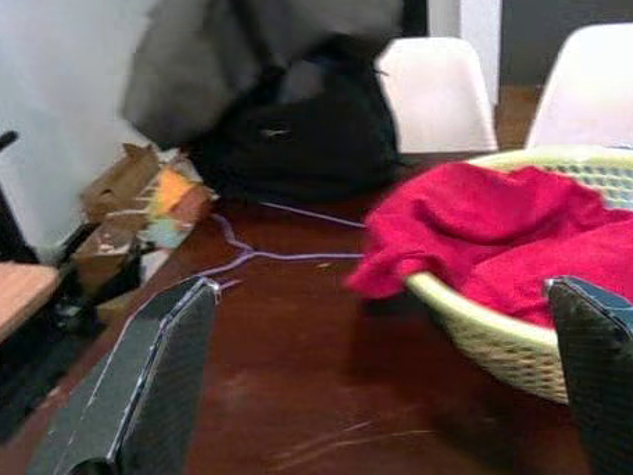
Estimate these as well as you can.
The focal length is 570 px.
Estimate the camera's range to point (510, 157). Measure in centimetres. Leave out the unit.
53.4
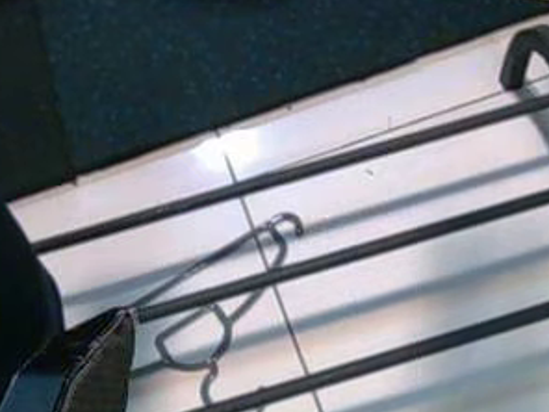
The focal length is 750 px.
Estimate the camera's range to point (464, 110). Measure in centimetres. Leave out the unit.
90.6
